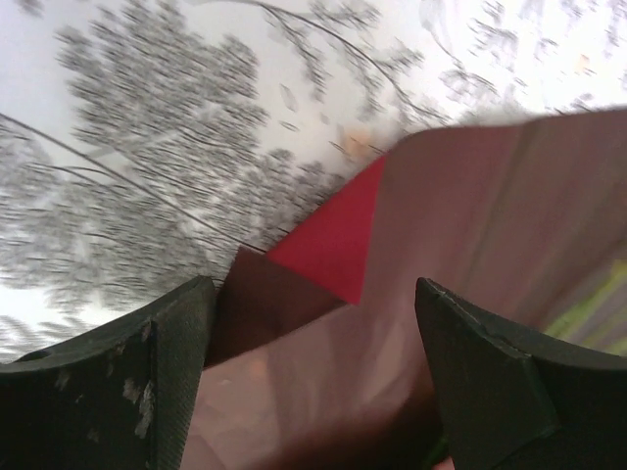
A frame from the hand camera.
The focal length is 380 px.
Is the paper at (470,216) less than 20 inches out from the lens?
yes
Is the surface at (152,384) less than 2 inches out from the lens?
no
Is the surface at (538,191) less than 4 inches out from the lens?
no
Is the surface at (296,41) less than 12 inches out from the lens?
yes
Is the surface at (288,198) less than 13 inches out from the lens?
yes
